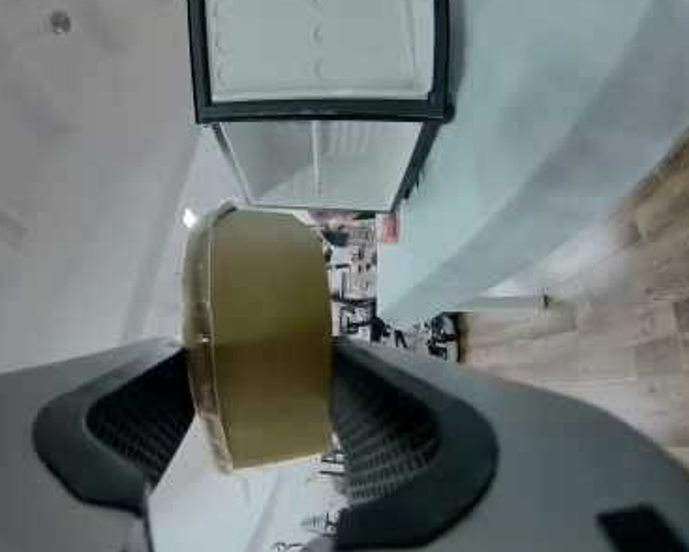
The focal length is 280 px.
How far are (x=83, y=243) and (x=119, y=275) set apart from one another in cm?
40.8

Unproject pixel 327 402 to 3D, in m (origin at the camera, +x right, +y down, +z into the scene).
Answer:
(-0.005, 0.050, 0.115)

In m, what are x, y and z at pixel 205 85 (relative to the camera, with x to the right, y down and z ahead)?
(-0.226, -0.319, 0.366)

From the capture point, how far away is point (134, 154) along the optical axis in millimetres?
1624

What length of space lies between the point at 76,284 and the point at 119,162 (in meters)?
0.992

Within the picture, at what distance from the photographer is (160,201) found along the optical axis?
162.7 cm

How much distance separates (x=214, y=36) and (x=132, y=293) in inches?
68.59

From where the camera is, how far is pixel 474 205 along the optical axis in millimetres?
431

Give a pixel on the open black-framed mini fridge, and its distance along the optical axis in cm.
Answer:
[318, 15], 32.6 cm

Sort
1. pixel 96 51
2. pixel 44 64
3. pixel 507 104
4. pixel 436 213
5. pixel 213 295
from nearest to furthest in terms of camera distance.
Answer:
pixel 213 295
pixel 507 104
pixel 436 213
pixel 44 64
pixel 96 51

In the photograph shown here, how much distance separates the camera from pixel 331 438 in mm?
126

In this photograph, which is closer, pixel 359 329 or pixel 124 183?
pixel 124 183

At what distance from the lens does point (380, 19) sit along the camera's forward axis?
1.102 ft

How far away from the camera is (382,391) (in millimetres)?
88

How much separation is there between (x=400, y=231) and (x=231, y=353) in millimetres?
817

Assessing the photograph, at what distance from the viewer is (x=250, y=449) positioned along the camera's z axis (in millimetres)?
113

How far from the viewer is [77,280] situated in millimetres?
1427

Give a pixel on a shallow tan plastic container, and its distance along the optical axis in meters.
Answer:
(258, 325), 0.095 meters
